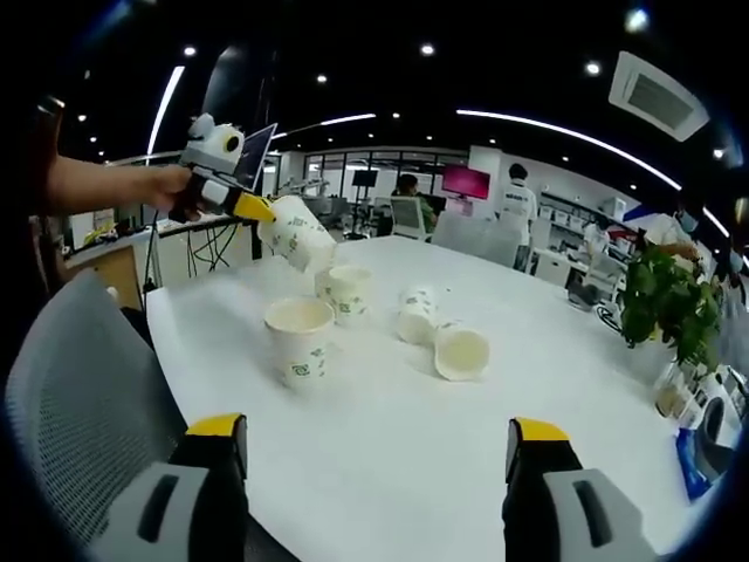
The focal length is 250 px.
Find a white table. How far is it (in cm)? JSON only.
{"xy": [386, 445], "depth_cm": 19.9}
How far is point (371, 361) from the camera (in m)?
0.31
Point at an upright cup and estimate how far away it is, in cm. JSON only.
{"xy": [299, 337], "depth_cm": 22.6}
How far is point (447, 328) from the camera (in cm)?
30.5
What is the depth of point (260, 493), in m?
0.13
